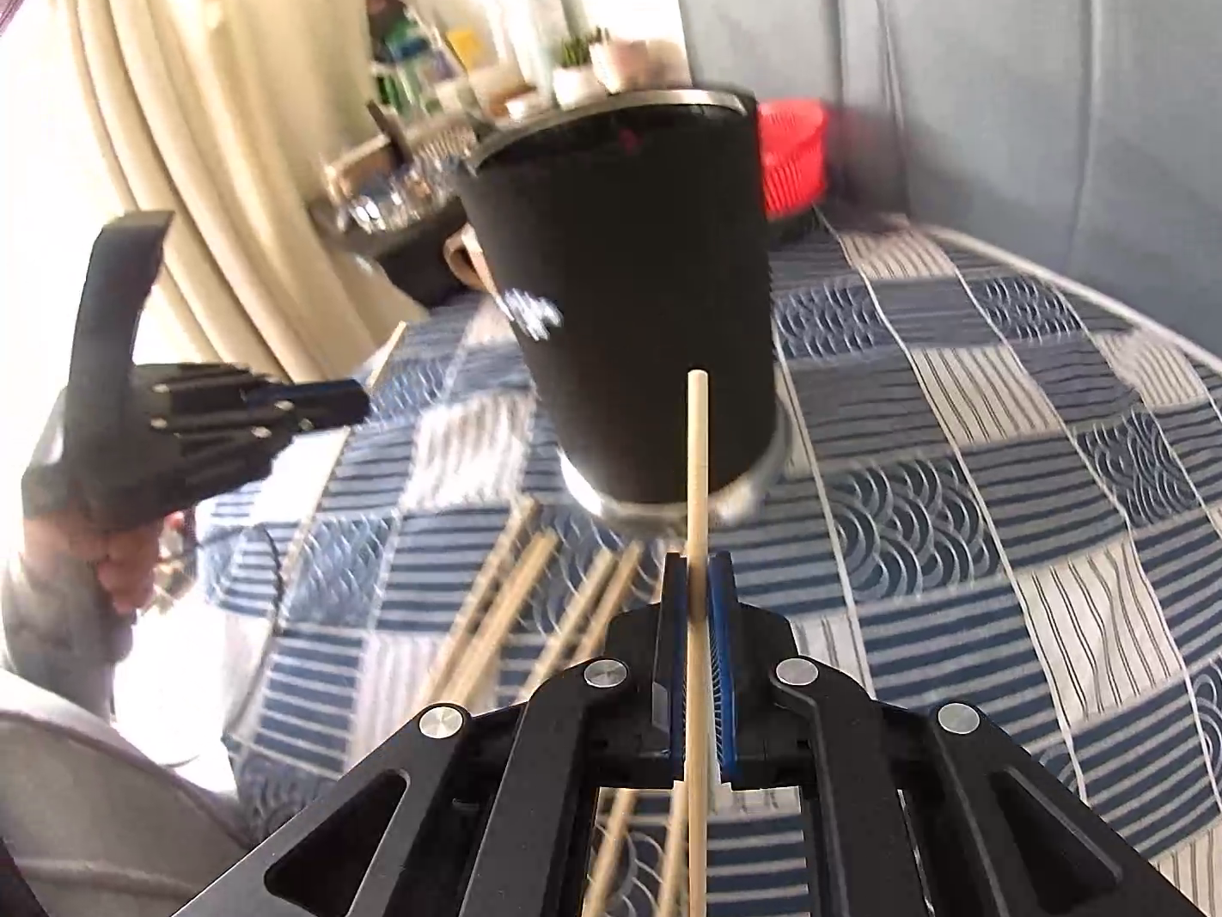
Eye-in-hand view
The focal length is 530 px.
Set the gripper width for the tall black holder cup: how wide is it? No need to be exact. ~93mm
